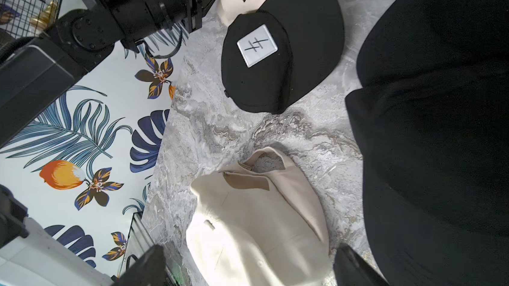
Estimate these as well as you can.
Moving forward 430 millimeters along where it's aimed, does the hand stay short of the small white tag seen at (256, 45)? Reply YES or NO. NO.
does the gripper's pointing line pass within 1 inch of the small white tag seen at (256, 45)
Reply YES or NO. NO.
